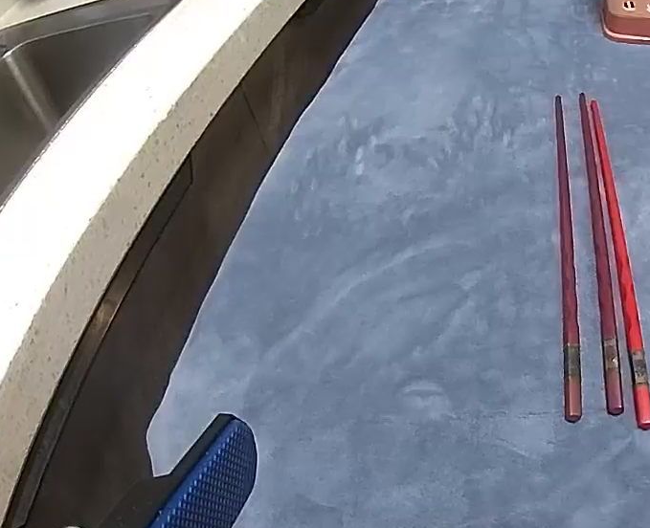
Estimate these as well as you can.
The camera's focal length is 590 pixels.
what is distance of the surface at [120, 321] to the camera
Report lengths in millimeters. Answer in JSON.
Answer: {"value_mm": 372}
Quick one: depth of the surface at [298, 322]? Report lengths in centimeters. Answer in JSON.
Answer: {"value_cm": 33.9}
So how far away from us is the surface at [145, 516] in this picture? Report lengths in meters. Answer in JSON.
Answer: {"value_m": 0.086}
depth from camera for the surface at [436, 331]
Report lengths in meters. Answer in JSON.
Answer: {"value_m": 0.306}
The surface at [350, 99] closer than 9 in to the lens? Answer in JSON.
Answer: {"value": false}
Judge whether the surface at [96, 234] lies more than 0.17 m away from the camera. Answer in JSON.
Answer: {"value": true}
